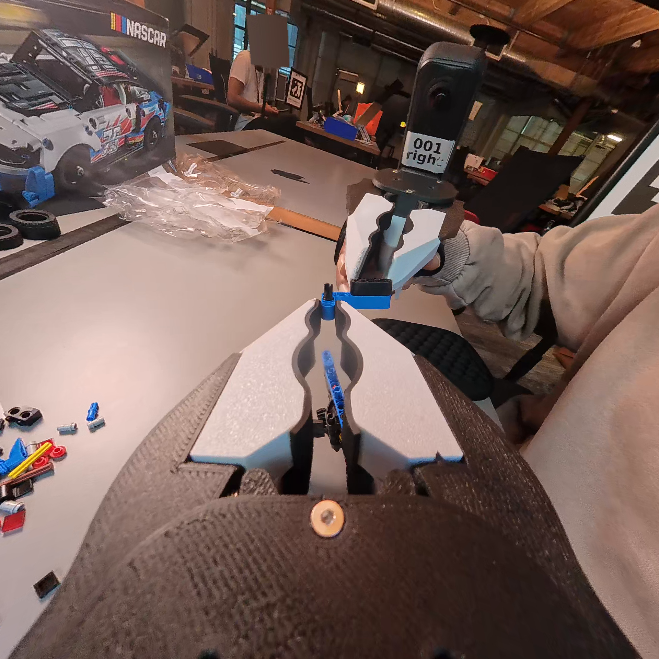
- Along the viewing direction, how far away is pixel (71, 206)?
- 41.7 cm
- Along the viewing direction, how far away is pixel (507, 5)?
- 454.6 cm
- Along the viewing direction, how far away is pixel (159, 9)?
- 384.0 cm
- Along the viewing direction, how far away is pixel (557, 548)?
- 5.0 cm
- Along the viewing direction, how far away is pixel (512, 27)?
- 466.1 cm
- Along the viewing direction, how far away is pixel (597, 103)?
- 482.2 cm
